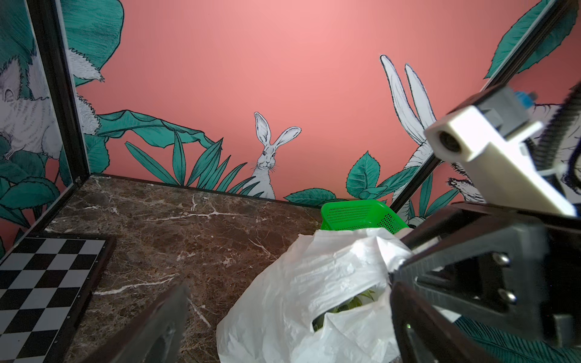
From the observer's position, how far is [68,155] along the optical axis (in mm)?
551

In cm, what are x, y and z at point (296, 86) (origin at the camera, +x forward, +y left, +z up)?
(60.5, -3.3, 25.0)

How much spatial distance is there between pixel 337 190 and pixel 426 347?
83.2cm

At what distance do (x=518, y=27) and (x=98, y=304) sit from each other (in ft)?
4.233

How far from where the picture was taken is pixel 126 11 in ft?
1.450

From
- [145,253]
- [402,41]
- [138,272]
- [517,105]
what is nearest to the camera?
[517,105]

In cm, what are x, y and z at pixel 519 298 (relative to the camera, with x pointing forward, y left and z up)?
(11.9, -13.7, -6.7)

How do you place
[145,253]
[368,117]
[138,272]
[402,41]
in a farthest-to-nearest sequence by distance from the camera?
[368,117]
[402,41]
[145,253]
[138,272]

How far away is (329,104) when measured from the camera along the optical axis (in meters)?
0.659

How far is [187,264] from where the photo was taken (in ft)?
1.626

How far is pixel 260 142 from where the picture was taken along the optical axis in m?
0.683

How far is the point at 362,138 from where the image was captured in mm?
758

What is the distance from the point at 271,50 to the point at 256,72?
0.211 ft

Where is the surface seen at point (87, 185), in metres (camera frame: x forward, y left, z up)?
(0.557, 0.542, -0.024)

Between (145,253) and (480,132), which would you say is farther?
(145,253)

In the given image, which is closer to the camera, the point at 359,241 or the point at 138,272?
the point at 359,241

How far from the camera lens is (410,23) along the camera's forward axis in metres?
0.572

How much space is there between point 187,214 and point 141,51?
40.6 cm

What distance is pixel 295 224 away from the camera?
73.5cm

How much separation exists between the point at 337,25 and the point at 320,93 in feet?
0.541

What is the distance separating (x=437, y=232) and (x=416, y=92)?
697mm

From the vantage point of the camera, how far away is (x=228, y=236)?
59.6 centimetres

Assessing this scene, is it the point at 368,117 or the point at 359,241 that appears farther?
the point at 368,117
